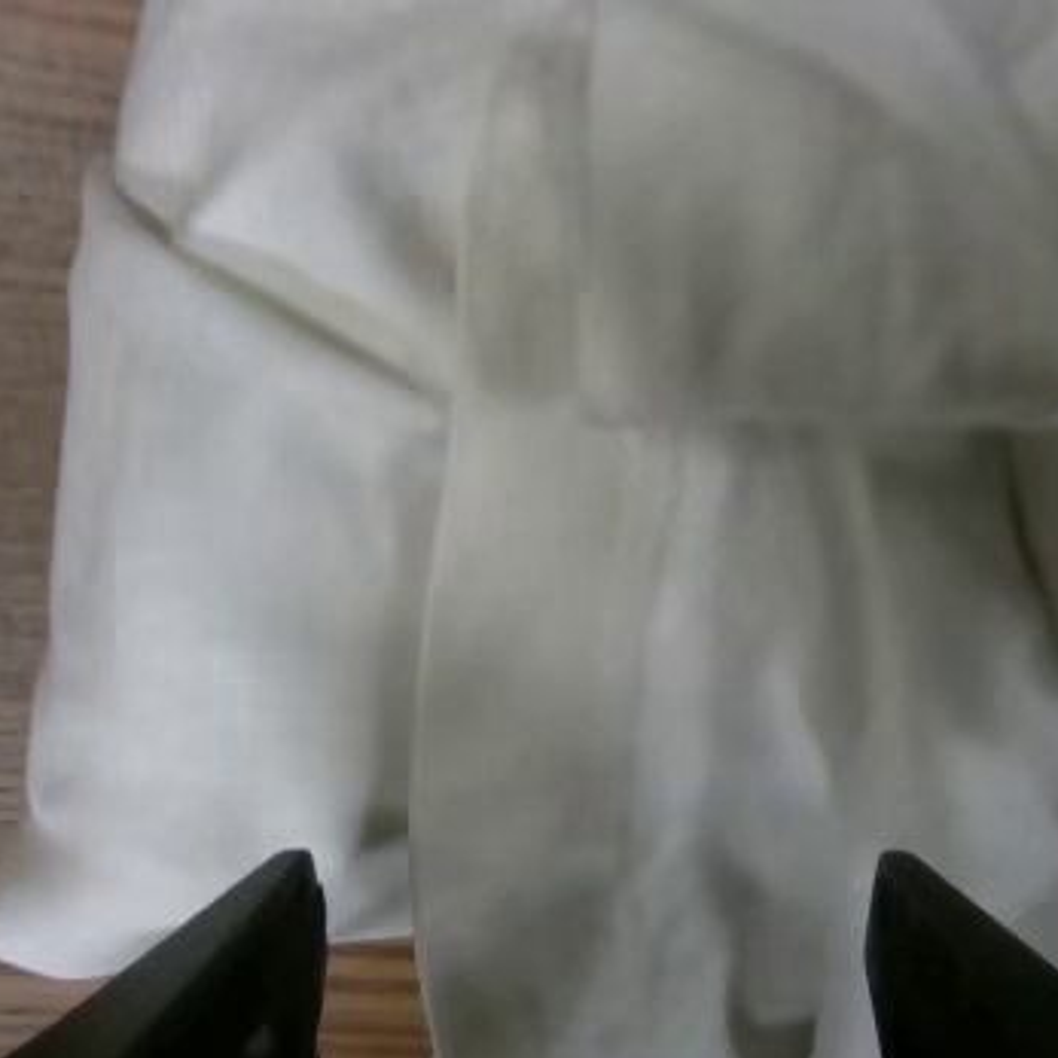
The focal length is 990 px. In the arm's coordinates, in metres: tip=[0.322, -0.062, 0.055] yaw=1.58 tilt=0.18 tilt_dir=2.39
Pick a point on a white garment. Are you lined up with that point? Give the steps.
White garment: at (824, 428)
Where the gripper would land: (546, 620)
Gap right in the picture: about 0.044 m
Gap up in the picture: about 0.031 m
Picture right, in the arm's axes = (cos(yaw), sin(yaw)) = (cos(1.58), sin(1.58)) = (-0.009, 1.000)
Picture up, in the arm's axes = (-sin(yaw), cos(yaw)) = (-1.000, -0.009)
Move = gap right * picture right + gap up * picture up = 0.044 * (-0.009, 1.000) + 0.031 * (-1.000, -0.009) = (-0.031, 0.044) m
Goal = tip + move = (0.322, -0.062) + (-0.031, 0.044) = (0.291, -0.018) m
Length of the move = sqrt((-0.031)^2 + 0.044^2) = 0.054 m
Lined up (within 0.02 m)? 0.054 >= 0.02, so no
